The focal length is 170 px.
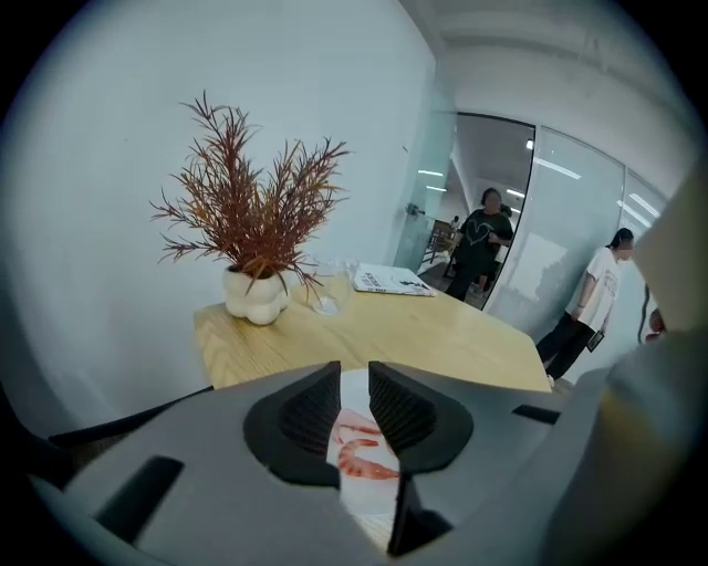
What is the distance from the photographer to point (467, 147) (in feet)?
6.31

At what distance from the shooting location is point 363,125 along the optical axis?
0.62m

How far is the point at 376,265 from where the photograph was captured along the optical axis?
1.908 feet

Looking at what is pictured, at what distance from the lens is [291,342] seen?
0.22 m

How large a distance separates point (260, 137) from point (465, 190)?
374.2 centimetres

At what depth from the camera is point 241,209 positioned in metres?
0.16

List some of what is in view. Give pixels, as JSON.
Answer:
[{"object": "shrimp", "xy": [358, 462]}]

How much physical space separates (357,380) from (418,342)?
0.15 meters

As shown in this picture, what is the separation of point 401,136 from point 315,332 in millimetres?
1204

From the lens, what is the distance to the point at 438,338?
300 millimetres

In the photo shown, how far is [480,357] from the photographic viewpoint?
26.4cm

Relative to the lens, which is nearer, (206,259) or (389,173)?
(206,259)

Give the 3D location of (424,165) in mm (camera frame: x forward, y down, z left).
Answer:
(1114, -914, -566)

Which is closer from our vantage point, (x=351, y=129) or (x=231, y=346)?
(x=231, y=346)

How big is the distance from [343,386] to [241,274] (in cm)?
19.3

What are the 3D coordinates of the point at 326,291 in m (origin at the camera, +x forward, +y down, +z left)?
(0.317, 0.022, 0.050)

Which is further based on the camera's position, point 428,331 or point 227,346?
point 428,331

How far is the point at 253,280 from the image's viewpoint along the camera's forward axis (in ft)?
0.66
